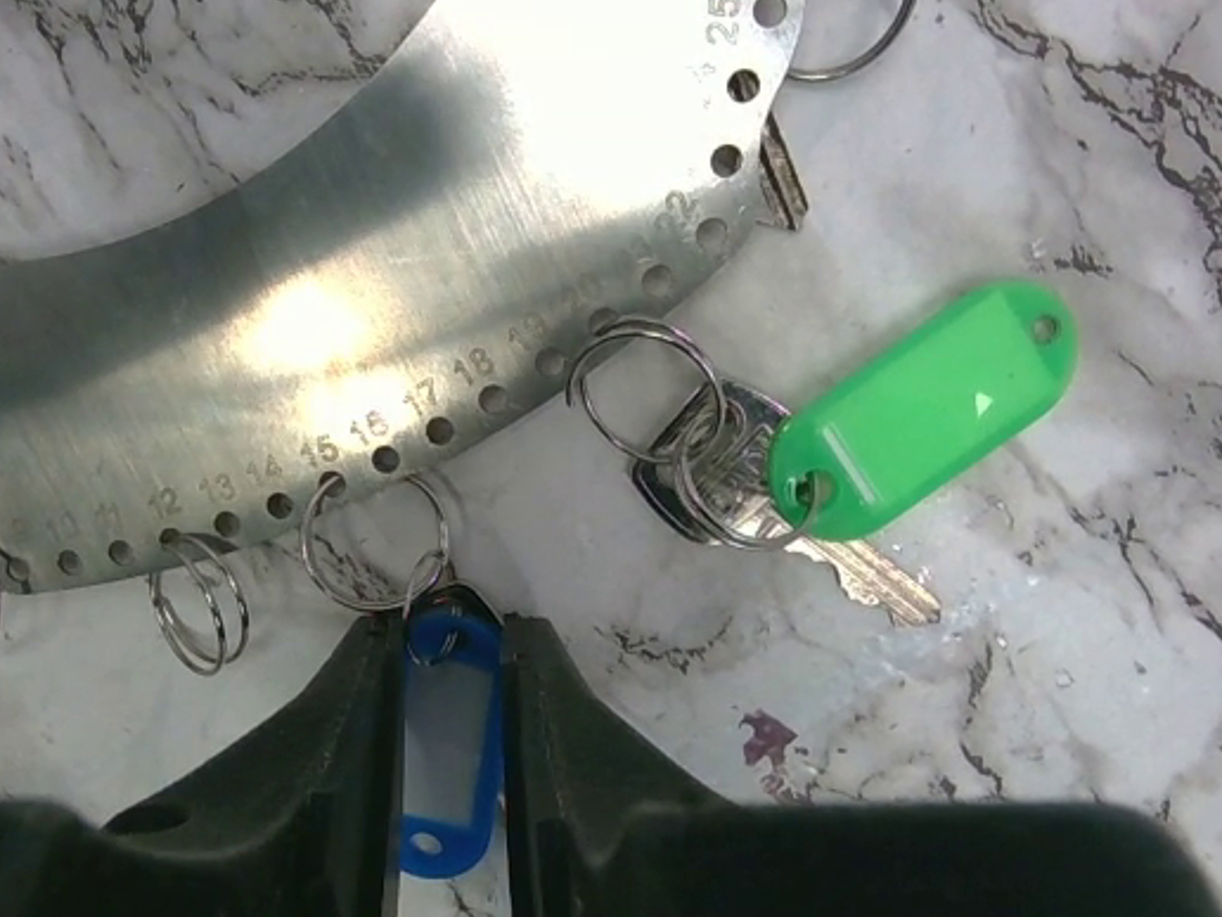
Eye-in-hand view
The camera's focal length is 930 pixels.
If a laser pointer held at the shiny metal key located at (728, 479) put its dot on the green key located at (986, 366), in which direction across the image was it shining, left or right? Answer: Right
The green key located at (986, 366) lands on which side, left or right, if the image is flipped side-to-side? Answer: Left
